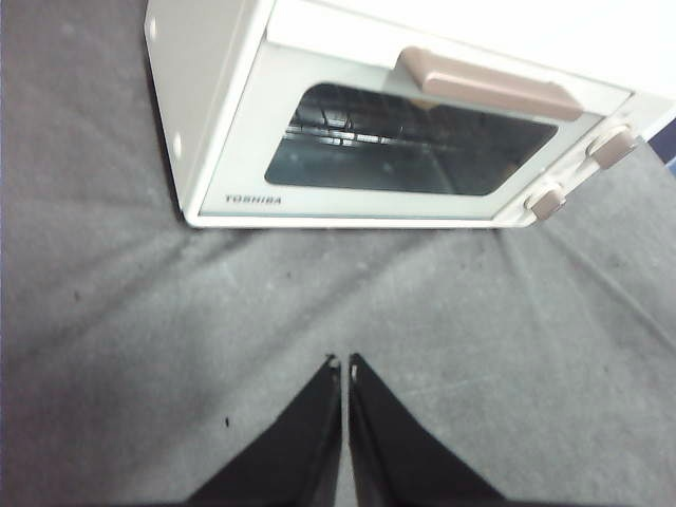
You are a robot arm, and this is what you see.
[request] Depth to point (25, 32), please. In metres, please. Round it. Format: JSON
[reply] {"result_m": 0.39}
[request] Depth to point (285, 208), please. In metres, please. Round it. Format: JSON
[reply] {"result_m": 0.35}
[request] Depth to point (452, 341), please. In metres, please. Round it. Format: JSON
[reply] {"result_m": 0.41}
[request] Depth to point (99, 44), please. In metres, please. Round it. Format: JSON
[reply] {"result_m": 0.42}
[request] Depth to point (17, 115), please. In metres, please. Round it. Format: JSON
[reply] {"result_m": 0.34}
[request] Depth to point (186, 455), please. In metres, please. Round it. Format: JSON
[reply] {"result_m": 0.27}
